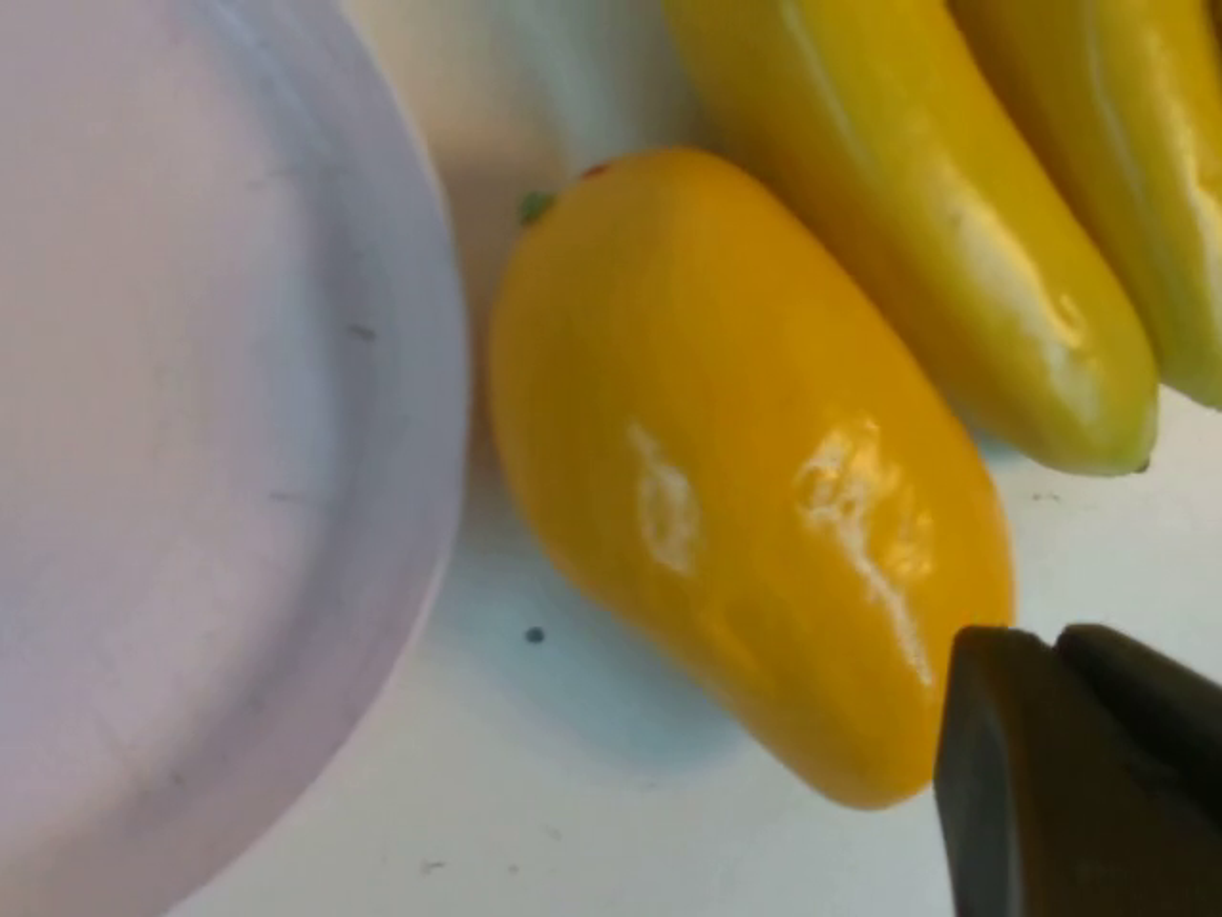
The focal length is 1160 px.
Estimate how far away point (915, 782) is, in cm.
18.0
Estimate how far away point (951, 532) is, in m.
0.174
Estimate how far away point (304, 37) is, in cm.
18.4
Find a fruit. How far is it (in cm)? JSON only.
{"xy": [736, 459], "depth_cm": 16.1}
